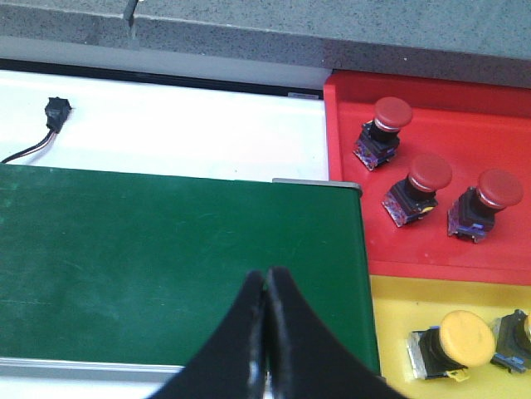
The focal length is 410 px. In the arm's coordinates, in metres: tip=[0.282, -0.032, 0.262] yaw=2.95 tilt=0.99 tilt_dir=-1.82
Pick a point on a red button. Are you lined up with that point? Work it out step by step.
Red button: pixel (430, 172)
Going straight down, the gripper lands: below the picture
Error right in the picture ≈ 0.156 m
Error up in the picture ≈ 0.179 m
Picture right, in the arm's axes = (cos(yaw), sin(yaw)) = (cos(2.95), sin(2.95)) = (-0.982, 0.190)
Picture up, in the arm's axes = (-sin(yaw), cos(yaw)) = (-0.190, -0.982)
Move = error right * picture right + error up * picture up = 0.156 * (-0.982, 0.190) + 0.179 * (-0.190, -0.982) = (-0.187, -0.146) m
New position = tip + move = (0.282, -0.032) + (-0.187, -0.146) = (0.095, -0.178) m
Distance to move = sqrt((-0.187)^2 + (-0.146)^2) = 0.237 m
Lined up (within 0.02 m)? 0.237 >= 0.02, so no
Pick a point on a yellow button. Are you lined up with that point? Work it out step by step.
Yellow button: pixel (467, 338)
Going straight down, the gripper lands: below the picture
Error right in the picture ≈ 0.150 m
Error up in the picture ≈ 0.040 m
Picture right, in the arm's axes = (cos(yaw), sin(yaw)) = (cos(2.95), sin(2.95)) = (-0.982, 0.190)
Picture up, in the arm's axes = (-sin(yaw), cos(yaw)) = (-0.190, -0.982)
Move = error right * picture right + error up * picture up = 0.150 * (-0.982, 0.190) + 0.040 * (-0.190, -0.982) = (-0.155, -0.011) m
New position = tip + move = (0.282, -0.032) + (-0.155, -0.011) = (0.127, -0.043) m
Distance to move = sqrt((-0.155)^2 + (-0.011)^2) = 0.155 m
Lined up (within 0.02 m)? 0.155 >= 0.02, so no
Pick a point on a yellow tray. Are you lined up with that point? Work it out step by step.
Yellow tray: pixel (408, 303)
Going straight down, the gripper lands: below the picture
Error right in the picture ≈ 0.146 m
Error up in the picture ≈ 0.092 m
Picture right, in the arm's axes = (cos(yaw), sin(yaw)) = (cos(2.95), sin(2.95)) = (-0.982, 0.190)
Picture up, in the arm's axes = (-sin(yaw), cos(yaw)) = (-0.190, -0.982)
Move = error right * picture right + error up * picture up = 0.146 * (-0.982, 0.190) + 0.092 * (-0.190, -0.982) = (-0.161, -0.063) m
New position = tip + move = (0.282, -0.032) + (-0.161, -0.063) = (0.121, -0.095) m
Distance to move = sqrt((-0.161)^2 + (-0.063)^2) = 0.173 m
Lined up (within 0.02 m)? 0.173 >= 0.02, so no
